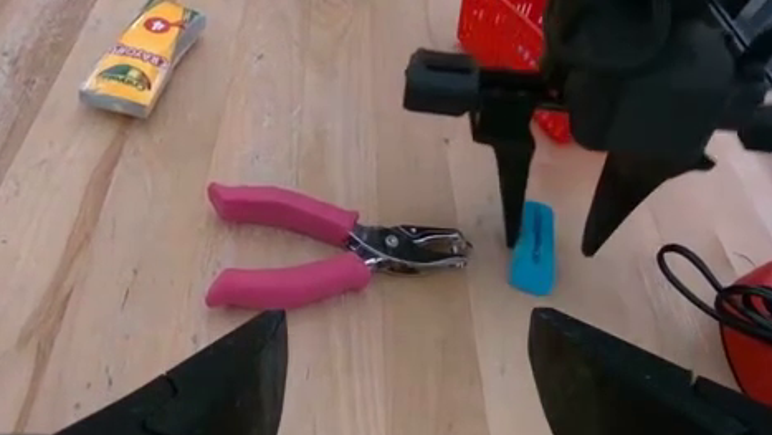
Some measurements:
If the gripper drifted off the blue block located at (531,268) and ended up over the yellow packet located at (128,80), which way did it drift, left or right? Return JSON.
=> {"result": "left"}
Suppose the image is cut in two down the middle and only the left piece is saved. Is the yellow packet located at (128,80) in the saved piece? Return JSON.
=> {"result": "yes"}
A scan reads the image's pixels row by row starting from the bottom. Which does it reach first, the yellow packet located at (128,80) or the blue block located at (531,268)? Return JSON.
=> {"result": "the blue block"}
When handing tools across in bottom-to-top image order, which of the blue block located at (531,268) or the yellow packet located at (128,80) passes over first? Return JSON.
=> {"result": "the blue block"}
